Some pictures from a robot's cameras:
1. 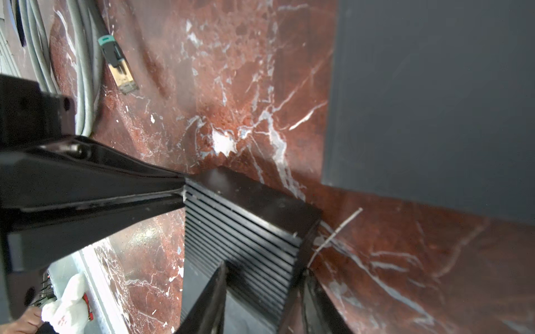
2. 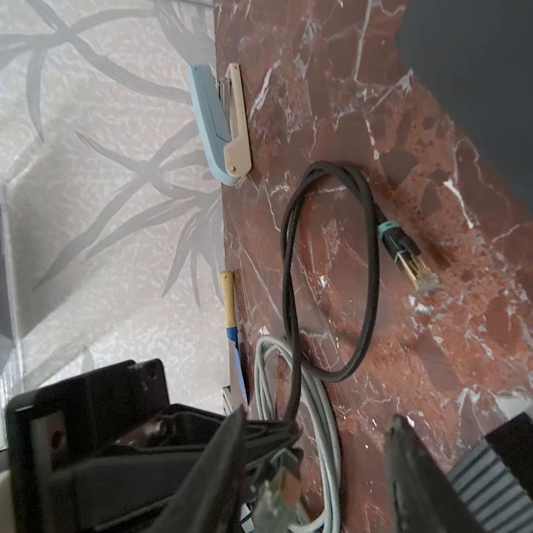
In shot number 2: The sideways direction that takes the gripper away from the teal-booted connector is left.
